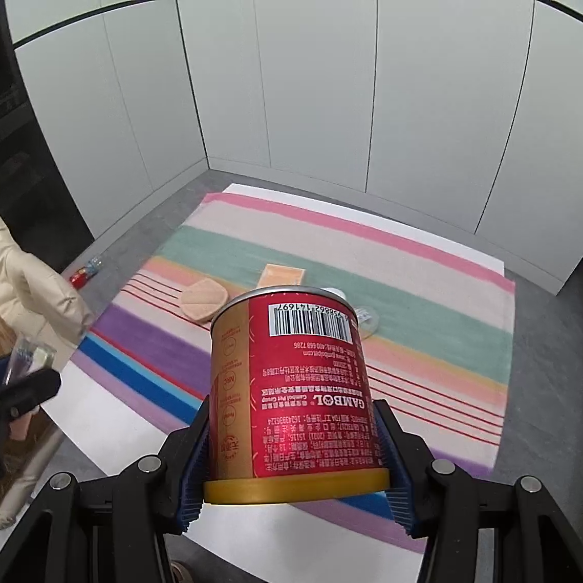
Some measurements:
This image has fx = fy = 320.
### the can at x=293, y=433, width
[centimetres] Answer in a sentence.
The can at x=293, y=433 is roughly 4.8 centimetres across.

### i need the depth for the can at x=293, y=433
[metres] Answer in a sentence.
The z-distance from the camera to the can at x=293, y=433 is 0.075 metres.

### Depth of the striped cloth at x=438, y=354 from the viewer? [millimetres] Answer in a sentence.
The z-distance from the camera to the striped cloth at x=438, y=354 is 361 millimetres.

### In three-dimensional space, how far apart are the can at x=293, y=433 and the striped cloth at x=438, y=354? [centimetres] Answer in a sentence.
The segment joining the can at x=293, y=433 and the striped cloth at x=438, y=354 has a length of 33.9 centimetres.

